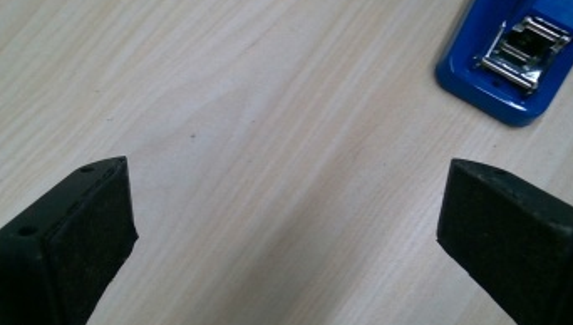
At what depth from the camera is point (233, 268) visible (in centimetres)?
14.7

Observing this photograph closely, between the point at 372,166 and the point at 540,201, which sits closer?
the point at 540,201

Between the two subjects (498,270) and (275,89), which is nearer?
(498,270)

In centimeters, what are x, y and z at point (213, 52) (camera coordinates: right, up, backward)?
(-3.5, 5.3, -17.4)

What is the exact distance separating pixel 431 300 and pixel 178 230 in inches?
4.25

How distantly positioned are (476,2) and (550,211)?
141 millimetres

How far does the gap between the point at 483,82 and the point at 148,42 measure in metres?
0.16

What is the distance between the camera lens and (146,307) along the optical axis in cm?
14.1

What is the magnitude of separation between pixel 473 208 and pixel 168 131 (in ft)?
0.41

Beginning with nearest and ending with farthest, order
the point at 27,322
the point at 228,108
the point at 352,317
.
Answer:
the point at 27,322 < the point at 352,317 < the point at 228,108

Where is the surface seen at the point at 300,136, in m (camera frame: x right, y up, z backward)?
(0.006, 0.012, -0.165)

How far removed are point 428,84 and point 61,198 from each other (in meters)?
0.16

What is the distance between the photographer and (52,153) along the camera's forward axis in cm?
15.4

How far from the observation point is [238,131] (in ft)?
0.54

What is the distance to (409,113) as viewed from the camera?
0.564ft

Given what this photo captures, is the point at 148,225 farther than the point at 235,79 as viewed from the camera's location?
No

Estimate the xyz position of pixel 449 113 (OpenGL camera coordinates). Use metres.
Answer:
(0.075, 0.023, -0.173)

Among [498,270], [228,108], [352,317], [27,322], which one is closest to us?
[27,322]

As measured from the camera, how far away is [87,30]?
0.564 feet

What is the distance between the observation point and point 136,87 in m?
0.17

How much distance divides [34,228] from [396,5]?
0.605 feet

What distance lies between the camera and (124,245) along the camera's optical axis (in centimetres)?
8.9

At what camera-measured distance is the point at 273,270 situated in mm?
148
